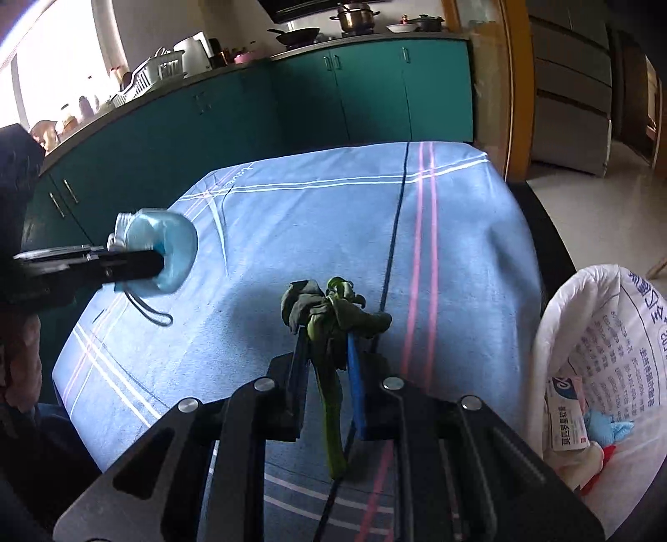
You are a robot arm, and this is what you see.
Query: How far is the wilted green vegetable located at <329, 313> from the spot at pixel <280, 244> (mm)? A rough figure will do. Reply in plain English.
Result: In the real scene, the wilted green vegetable located at <329, 313> and the spot at pixel <280, 244> are separated by 142 millimetres, point to point.
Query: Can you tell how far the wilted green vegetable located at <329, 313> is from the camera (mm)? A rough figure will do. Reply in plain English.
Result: The distance between the lens and the wilted green vegetable located at <329, 313> is 116 millimetres.
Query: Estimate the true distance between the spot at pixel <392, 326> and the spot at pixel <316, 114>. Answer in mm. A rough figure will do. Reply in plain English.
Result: The segment joining the spot at pixel <392, 326> and the spot at pixel <316, 114> has a length of 1722 millimetres.
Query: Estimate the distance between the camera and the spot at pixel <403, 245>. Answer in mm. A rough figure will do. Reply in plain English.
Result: The spot at pixel <403, 245> has a depth from the camera of 204 millimetres.
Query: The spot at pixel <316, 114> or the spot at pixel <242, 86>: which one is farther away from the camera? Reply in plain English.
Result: Of the spot at pixel <316, 114> and the spot at pixel <242, 86>, the more remote from the camera is the spot at pixel <316, 114>.
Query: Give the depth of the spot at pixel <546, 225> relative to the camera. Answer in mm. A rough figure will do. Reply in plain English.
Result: The camera is separated from the spot at pixel <546, 225> by 793 millimetres.
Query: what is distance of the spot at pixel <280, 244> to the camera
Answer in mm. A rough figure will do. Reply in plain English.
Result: In this image, the depth of the spot at pixel <280, 244> is roughly 242 millimetres.
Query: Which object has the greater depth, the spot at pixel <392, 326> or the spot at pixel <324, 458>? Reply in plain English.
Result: Of the two, the spot at pixel <392, 326> and the spot at pixel <324, 458>, the farther is the spot at pixel <392, 326>.
